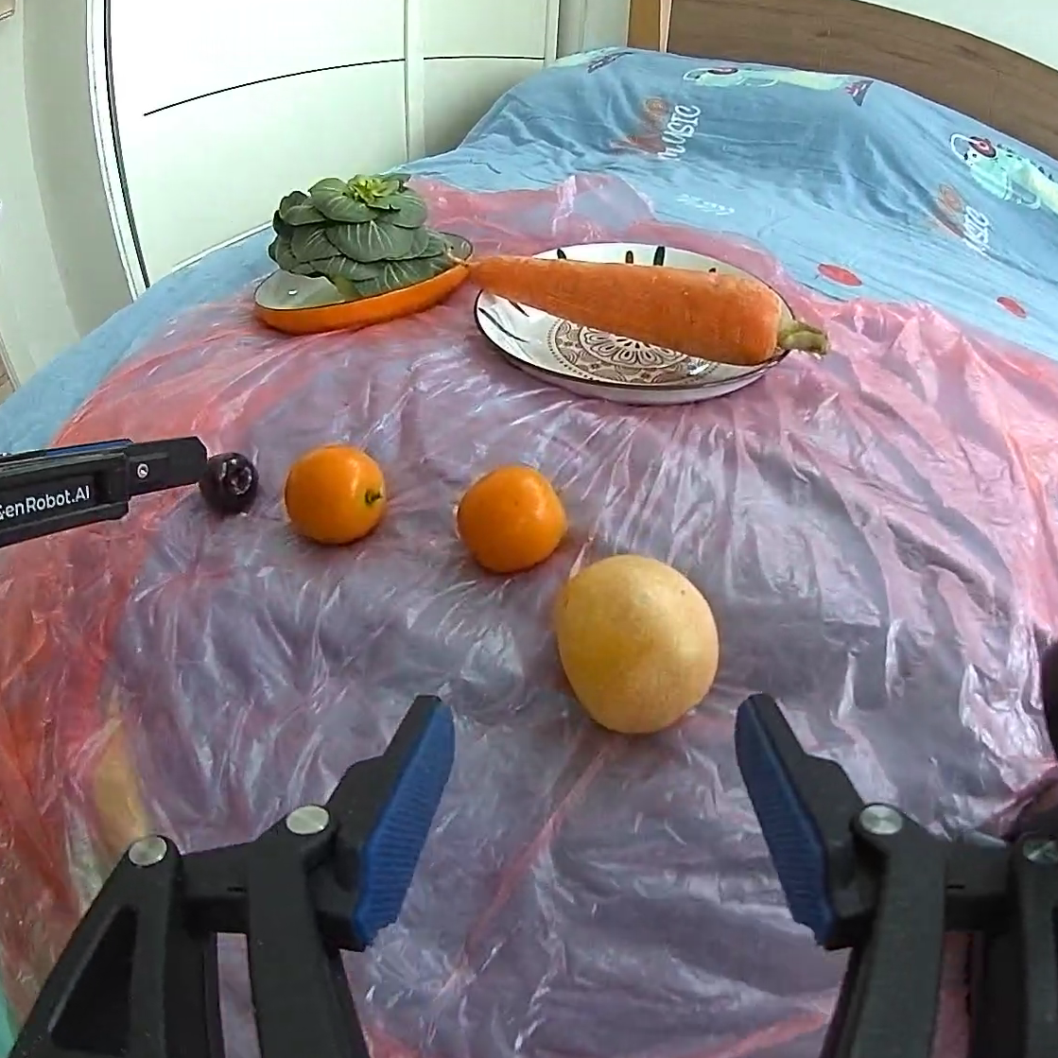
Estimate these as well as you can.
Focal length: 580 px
The orange @ (513, 523) to the round yellow fruit @ (639, 651), how far?
0.07 m
Would you say the orange @ (513, 523) is wider than 0.07 m?
no
In the real world, how wide is the round yellow fruit @ (639, 651)?
0.04 m
Determine whether the round yellow fruit @ (639, 651) or the orange @ (513, 523) is closer to the camera.
the round yellow fruit
